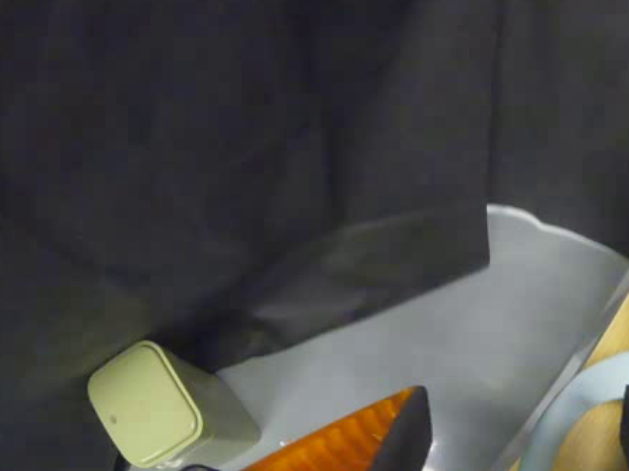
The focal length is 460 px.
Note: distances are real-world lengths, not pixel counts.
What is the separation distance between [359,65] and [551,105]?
1.259 ft

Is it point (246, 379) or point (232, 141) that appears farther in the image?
point (246, 379)

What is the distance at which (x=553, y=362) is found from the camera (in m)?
0.805

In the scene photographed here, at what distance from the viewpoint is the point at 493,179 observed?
956mm

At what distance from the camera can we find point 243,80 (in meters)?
0.477

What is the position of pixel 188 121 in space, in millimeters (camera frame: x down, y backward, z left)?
(-131, -477, 149)

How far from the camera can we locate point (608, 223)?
2.737 feet

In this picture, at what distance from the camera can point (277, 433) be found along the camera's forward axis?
882 mm

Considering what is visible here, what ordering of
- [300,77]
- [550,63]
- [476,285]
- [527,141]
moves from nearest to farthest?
[300,77], [550,63], [527,141], [476,285]

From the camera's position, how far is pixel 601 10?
1.549 feet

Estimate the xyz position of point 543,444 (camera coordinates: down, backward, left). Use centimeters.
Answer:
(10.8, -16.2, -8.8)

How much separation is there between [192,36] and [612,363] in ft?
1.488

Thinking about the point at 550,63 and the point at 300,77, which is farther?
the point at 550,63

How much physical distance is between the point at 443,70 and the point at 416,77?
0.145 feet

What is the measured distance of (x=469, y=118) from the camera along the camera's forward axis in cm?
67.4

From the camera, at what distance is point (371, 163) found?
68.6 cm

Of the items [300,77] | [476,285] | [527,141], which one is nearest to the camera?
[300,77]

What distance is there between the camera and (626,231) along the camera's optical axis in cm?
81.5

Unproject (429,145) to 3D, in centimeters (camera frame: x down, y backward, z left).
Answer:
(-16.2, -68.9, -17.7)

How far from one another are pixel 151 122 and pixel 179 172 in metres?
0.087

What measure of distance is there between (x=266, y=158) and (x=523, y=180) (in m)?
0.598

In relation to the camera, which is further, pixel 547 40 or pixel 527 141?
pixel 527 141

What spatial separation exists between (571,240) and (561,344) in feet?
0.962
